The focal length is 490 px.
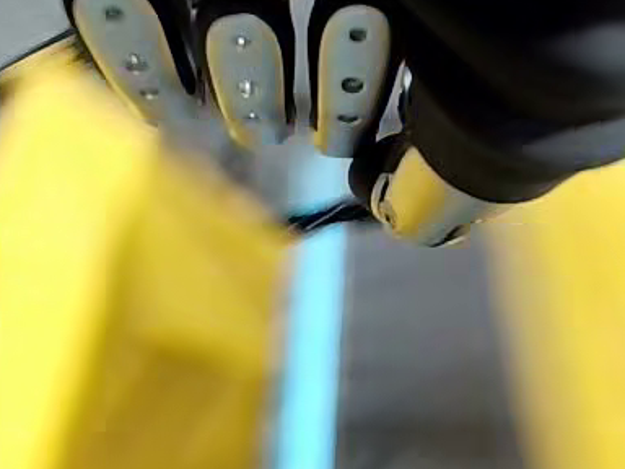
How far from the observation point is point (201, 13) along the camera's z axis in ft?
0.327

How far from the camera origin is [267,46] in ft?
0.337

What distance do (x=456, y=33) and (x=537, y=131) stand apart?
16 millimetres

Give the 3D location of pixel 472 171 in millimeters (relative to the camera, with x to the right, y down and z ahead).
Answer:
(24, -9, 72)

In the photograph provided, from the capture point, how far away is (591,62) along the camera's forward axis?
46 mm

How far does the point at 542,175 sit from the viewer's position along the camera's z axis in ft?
0.214

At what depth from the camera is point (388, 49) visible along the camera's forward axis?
94 mm

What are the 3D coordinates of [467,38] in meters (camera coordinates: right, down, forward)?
(0.017, -0.022, 0.053)

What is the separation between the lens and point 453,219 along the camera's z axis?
89 mm

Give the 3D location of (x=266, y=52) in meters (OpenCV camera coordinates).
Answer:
(-0.010, -0.039, 0.104)

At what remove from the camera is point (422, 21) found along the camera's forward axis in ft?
0.205

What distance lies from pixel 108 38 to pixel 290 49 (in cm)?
3.7

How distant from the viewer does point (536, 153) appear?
0.061m

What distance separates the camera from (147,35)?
97mm

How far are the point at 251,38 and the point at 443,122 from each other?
5.1 cm
